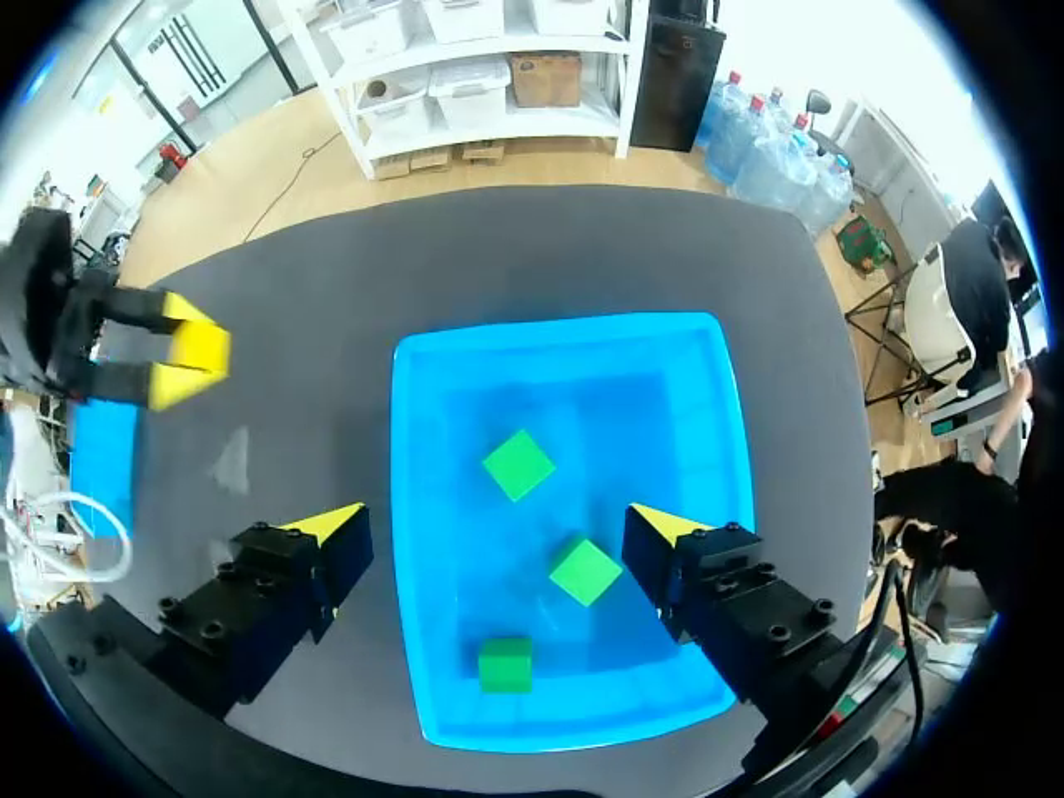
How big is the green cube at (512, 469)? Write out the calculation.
Actual span ≈ 2.9 cm
Edge pixels: (497, 483), (539, 448)
Span in pixels = √((539 − 497)² + (483 − 448)²) = 55 px
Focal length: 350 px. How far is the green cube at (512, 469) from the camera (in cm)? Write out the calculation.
Depth = focal length × actual span / span in pixels = 350 × 2.9 / 55 = 18.5 cm
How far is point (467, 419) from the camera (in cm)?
22.5
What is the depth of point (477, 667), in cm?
18.2
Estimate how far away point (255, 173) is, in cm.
148.1
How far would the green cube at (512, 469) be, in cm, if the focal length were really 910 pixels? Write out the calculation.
Depth = focal length × actual span / span in pixels = 910 × 2.9 / 55 = 48.0 cm
